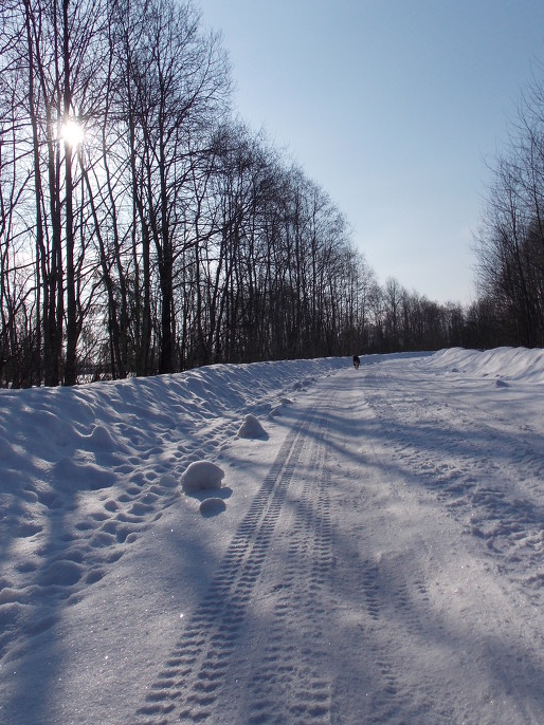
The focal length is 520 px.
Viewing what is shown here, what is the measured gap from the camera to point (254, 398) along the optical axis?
1507cm

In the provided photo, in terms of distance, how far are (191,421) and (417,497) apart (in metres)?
6.22

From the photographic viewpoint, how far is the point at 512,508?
15.0 ft

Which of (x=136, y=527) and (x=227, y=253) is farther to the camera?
(x=227, y=253)

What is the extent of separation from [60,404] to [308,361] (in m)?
28.4

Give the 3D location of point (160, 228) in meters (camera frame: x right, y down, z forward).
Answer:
(-4.07, -4.89, 18.86)

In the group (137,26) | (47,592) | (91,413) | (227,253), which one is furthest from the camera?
(227,253)

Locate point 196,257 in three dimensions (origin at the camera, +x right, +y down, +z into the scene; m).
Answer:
(-4.15, -5.79, 28.43)

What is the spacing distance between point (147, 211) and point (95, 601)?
1759 centimetres

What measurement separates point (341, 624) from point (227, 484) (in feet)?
10.7

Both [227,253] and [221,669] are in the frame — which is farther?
[227,253]

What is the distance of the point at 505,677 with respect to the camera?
8.07 ft

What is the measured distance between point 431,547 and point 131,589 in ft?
7.13

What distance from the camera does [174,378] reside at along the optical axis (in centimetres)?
1318

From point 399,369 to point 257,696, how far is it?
2791 centimetres

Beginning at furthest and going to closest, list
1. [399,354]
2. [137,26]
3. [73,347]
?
[399,354]
[137,26]
[73,347]

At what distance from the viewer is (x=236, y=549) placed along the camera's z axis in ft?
13.6

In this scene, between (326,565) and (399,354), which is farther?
(399,354)

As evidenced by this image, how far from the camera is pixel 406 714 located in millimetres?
2262

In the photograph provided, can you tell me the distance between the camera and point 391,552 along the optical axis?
3955 millimetres

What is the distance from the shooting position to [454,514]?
4565mm

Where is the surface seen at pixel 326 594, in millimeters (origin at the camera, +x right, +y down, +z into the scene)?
(342, 1452, 3334)

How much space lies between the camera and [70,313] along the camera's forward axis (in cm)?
1387
